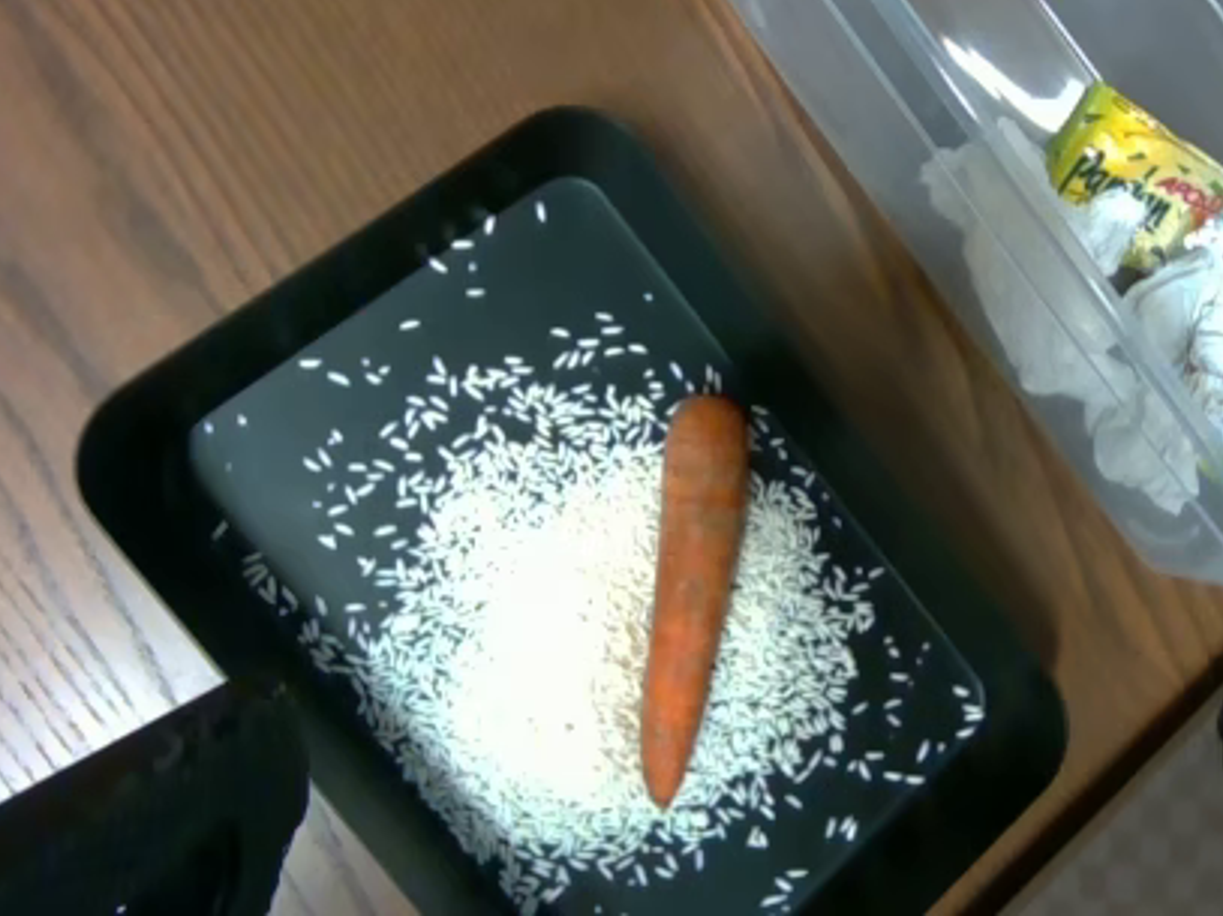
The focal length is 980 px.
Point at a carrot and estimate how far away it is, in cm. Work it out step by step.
Location: (701, 521)
Opposite edges: (677, 789), (712, 397)
Apparent size = sqrt((712 - 677)^2 + (789 - 397)^2) = 394 px
Actual size ≈ 12.6 cm
Depth = focal length * actual size / apparent size = 980 * 12.6 / 394 = 31.3 cm
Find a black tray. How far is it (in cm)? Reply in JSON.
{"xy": [566, 160], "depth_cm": 33.4}
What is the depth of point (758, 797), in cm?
32.9
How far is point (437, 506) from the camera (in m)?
0.316
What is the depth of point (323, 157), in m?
0.322
